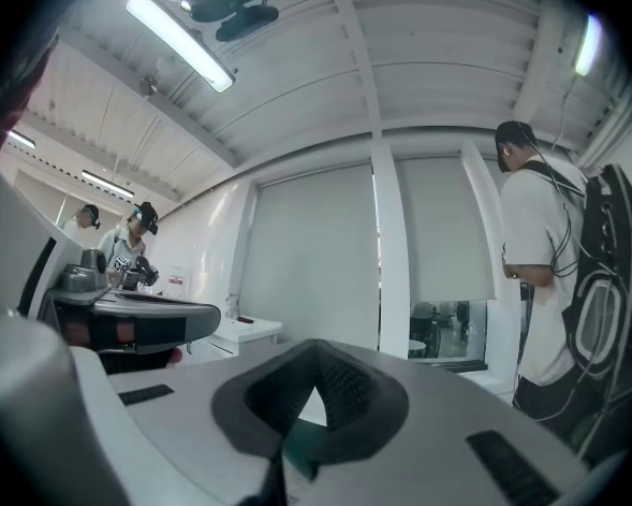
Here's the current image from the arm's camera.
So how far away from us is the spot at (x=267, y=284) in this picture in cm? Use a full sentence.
The spot at (x=267, y=284) appears at a camera distance of 170 cm.
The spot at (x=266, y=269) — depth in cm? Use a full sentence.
The spot at (x=266, y=269) appears at a camera distance of 176 cm.
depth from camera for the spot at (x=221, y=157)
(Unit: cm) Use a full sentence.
The z-distance from the camera to the spot at (x=221, y=157) is 177 cm.
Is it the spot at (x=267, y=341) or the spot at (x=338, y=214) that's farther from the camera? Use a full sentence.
In terms of distance to the camera, between the spot at (x=267, y=341) and the spot at (x=338, y=214) the larger belongs to the spot at (x=338, y=214).
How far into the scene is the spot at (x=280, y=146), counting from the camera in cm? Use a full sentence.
The spot at (x=280, y=146) lies at roughly 174 cm from the camera.
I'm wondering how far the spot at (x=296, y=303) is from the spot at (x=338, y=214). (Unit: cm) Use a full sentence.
Taking depth into account, the spot at (x=338, y=214) and the spot at (x=296, y=303) are 97 cm apart.
